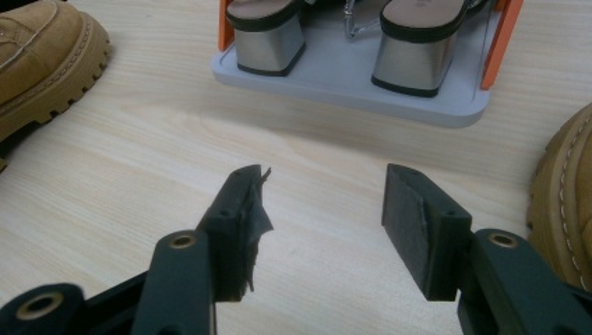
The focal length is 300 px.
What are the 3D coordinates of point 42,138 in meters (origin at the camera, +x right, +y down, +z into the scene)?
(-0.239, -0.028, 0.285)

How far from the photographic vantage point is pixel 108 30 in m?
0.393

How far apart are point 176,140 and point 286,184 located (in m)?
0.109

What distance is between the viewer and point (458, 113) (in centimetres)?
20.8

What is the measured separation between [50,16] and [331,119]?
29.2cm

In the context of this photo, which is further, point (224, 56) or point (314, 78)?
point (224, 56)

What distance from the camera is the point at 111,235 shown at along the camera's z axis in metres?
0.213

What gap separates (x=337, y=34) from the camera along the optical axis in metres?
0.289

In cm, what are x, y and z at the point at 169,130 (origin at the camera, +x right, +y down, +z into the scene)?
(-10.9, -3.3, 26.3)

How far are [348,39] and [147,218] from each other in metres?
0.227

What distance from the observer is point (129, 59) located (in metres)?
0.342

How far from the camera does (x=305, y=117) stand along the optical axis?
0.245m

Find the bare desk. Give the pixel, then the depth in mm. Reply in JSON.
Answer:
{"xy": [140, 161], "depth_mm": 248}

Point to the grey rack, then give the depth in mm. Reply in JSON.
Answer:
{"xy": [363, 87], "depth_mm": 241}

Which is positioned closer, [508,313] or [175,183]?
[508,313]

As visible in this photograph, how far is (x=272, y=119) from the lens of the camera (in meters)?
0.250

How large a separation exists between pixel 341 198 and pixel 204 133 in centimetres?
12.9

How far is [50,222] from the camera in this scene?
227 mm
